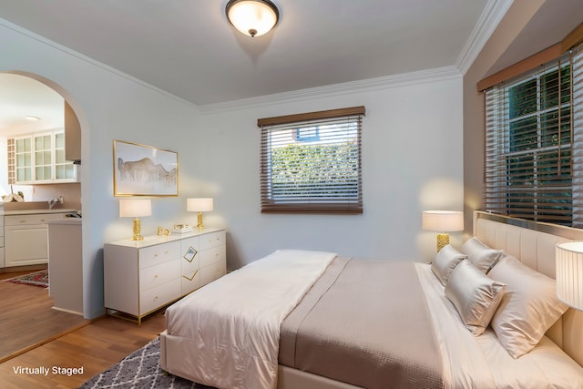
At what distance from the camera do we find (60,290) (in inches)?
115

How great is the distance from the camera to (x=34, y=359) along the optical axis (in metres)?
2.07

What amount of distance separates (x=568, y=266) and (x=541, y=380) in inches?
19.8

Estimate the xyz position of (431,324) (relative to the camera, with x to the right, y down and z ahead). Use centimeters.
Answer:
(76, 71, 142)

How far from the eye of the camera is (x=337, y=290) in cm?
192

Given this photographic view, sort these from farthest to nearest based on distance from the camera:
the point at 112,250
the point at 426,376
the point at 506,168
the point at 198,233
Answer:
the point at 198,233, the point at 112,250, the point at 506,168, the point at 426,376

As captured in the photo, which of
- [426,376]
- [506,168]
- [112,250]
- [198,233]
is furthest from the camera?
[198,233]

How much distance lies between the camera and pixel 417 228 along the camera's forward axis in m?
3.15

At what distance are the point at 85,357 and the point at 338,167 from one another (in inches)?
123

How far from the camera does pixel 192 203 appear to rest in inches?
145

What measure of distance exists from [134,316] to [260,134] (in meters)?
2.71

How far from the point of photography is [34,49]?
2.32m

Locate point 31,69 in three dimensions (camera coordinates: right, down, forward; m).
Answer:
(-2.28, -1.10, 2.30)

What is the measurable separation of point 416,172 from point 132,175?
3414mm

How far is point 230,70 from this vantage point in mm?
3004

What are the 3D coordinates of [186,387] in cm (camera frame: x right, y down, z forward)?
(-69, 127, 173)

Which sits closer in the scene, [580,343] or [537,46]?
[580,343]

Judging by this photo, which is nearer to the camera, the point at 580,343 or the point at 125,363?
the point at 580,343

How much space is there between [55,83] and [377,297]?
11.1 feet

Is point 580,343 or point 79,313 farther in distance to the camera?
point 79,313

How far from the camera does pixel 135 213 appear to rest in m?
2.79

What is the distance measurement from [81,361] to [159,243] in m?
1.12

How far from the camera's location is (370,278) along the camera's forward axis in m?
2.15
